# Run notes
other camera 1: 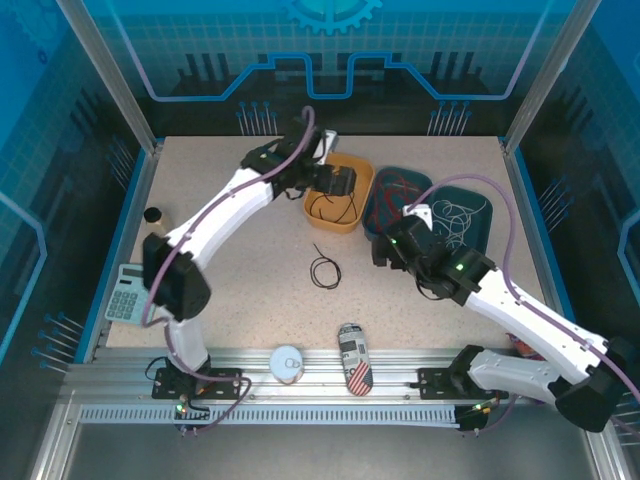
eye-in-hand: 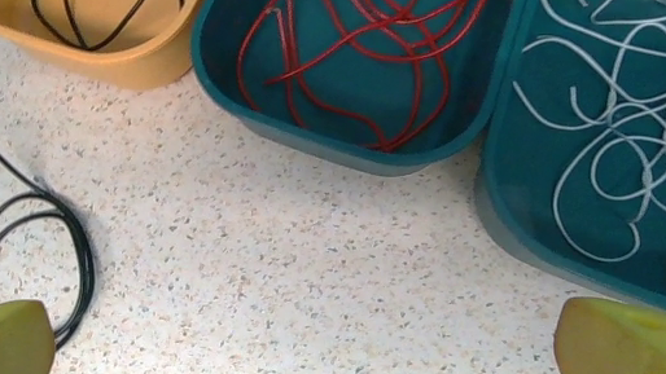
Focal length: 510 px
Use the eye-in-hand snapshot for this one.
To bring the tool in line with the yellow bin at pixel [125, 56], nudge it left.
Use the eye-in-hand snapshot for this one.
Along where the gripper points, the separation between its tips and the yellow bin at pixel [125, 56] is twenty centimetres.
